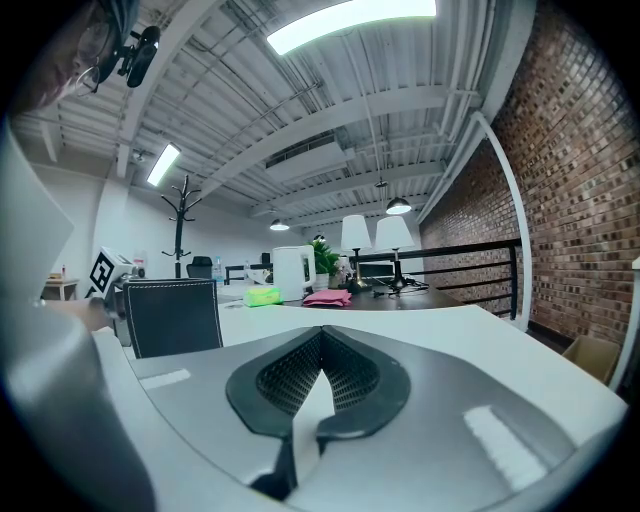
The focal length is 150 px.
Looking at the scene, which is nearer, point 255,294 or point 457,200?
point 255,294

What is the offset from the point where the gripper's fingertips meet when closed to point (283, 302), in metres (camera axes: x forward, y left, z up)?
(0.478, 0.148, -0.144)

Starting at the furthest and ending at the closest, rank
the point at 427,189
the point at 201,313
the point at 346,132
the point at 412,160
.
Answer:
the point at 427,189 > the point at 412,160 > the point at 346,132 > the point at 201,313

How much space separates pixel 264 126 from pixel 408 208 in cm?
307.2

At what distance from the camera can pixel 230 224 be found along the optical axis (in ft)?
12.767

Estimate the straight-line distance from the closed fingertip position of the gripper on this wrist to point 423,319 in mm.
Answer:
301

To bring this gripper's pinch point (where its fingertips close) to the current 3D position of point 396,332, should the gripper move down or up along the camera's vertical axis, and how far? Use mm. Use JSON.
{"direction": "down", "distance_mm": 96}

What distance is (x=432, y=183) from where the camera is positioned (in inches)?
140.93

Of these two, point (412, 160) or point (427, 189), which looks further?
point (427, 189)

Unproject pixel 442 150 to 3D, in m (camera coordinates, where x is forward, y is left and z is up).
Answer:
(2.316, -2.547, 2.184)

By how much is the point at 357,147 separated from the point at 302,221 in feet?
10.651

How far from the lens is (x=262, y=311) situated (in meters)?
0.436

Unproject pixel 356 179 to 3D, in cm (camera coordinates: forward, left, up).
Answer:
(346.1, -84.9, 182.9)

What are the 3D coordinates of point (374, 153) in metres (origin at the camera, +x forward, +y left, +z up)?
(2.451, -0.983, 1.880)

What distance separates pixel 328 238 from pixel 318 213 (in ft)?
3.175

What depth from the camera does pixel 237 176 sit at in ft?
10.000

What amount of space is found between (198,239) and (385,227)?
13.486 ft

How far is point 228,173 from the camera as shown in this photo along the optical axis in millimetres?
2507

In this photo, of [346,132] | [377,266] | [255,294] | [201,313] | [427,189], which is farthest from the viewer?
[427,189]

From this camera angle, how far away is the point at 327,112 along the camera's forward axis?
1597 mm

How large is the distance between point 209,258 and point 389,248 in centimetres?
292.5

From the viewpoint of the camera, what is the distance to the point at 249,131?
1.953 metres

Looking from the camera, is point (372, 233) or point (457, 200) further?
point (372, 233)

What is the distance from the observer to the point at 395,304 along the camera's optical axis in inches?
16.80

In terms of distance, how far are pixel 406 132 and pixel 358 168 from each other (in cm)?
137.9

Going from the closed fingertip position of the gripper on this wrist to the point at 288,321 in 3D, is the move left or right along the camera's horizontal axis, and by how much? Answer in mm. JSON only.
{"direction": "left", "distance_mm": 76}

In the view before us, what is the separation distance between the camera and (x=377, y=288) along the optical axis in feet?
2.455
